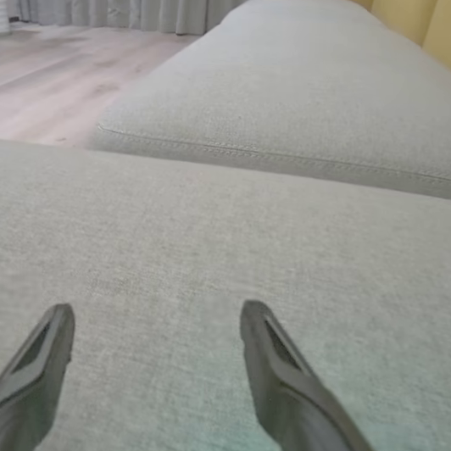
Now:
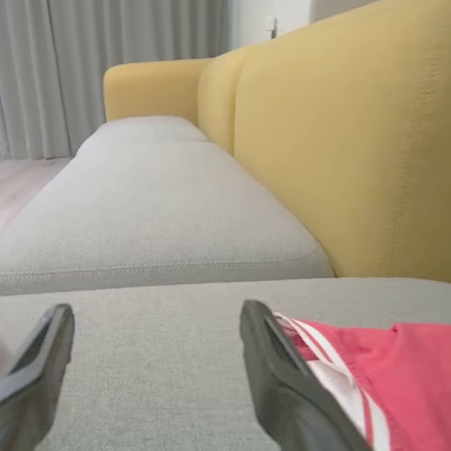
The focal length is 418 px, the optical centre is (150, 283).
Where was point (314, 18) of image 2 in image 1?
out of view
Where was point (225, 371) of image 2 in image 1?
out of view
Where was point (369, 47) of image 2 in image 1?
out of view
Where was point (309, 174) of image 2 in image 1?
out of view
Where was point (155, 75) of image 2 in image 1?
out of view
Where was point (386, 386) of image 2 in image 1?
out of view
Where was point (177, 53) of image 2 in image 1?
out of view
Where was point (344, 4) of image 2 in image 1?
out of view
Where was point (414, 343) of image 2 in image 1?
out of view
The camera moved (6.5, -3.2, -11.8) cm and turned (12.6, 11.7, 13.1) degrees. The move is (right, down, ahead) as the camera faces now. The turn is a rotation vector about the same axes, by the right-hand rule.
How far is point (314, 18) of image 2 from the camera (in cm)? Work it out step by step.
Match in image 1: out of view, so can't triangulate
Estimated depth ≈ 152.3 cm
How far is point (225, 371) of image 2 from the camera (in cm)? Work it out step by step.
Match in image 1: out of view, so can't triangulate
Estimated depth ≈ 29.2 cm
